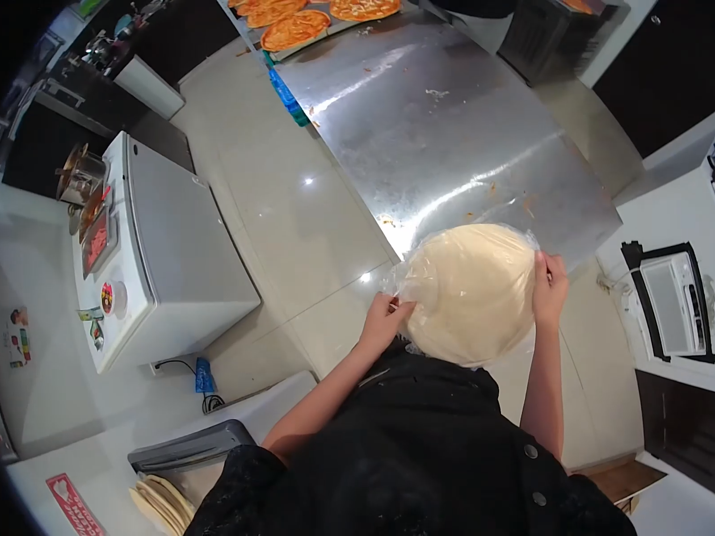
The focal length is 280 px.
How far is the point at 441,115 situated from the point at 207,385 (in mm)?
1767

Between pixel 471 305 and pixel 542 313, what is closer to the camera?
pixel 542 313

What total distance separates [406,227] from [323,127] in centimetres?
34.7

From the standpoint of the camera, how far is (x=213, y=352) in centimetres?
144.6

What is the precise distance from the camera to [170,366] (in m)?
1.237

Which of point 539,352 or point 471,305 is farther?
point 471,305

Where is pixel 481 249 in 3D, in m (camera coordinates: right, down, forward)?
(0.187, -0.031, 0.386)

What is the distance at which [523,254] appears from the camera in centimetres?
37.1

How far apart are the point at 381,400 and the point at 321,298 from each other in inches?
42.65

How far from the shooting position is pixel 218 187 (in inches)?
61.80

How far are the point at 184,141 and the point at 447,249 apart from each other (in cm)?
202.5

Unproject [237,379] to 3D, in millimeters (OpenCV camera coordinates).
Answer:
(-720, 641, 1408)

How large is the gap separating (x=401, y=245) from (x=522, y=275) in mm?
259

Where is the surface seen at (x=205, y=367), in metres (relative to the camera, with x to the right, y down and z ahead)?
(-0.962, 0.593, 1.432)

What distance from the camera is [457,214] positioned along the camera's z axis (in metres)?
0.553

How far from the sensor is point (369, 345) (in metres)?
0.391

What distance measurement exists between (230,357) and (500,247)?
5.031 feet

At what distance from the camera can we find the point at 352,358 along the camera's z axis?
0.387 m

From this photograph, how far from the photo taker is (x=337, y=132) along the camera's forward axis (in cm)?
62.6

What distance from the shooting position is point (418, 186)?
0.577 m
